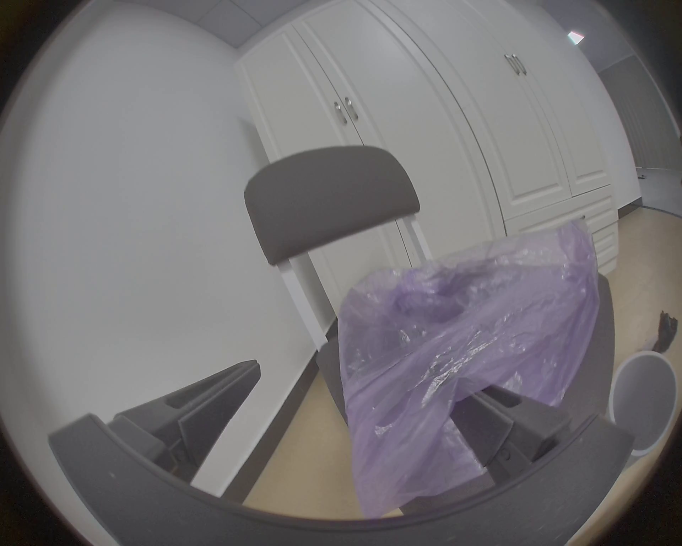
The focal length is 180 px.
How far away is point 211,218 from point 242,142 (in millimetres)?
671

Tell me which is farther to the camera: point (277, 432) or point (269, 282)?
point (269, 282)

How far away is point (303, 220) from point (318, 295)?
840 millimetres

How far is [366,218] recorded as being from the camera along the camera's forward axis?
37.2cm

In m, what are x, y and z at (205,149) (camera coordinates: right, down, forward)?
(-0.643, -0.591, 0.642)

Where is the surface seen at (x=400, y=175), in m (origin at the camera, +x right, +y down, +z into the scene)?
(0.147, -0.245, 0.412)

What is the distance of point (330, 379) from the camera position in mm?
236

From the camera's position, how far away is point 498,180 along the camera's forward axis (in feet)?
1.623

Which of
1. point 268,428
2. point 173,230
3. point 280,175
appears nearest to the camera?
point 280,175

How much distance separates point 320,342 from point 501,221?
0.744m

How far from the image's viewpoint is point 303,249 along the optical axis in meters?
0.331

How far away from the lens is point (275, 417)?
22.83 inches

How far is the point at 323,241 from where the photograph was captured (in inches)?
13.56

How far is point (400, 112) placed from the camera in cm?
51.9

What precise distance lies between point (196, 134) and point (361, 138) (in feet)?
2.562

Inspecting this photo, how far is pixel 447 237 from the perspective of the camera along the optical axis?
2.043ft

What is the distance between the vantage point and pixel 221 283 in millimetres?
607

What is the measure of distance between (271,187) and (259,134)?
0.670 meters

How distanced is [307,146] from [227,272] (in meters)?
0.596

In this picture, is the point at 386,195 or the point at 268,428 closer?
the point at 386,195

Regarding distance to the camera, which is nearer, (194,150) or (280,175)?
(280,175)

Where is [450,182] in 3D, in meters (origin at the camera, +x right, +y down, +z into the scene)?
(0.393, -0.327, 0.555)

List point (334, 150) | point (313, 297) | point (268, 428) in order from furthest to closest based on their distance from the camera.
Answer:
point (313, 297) → point (268, 428) → point (334, 150)
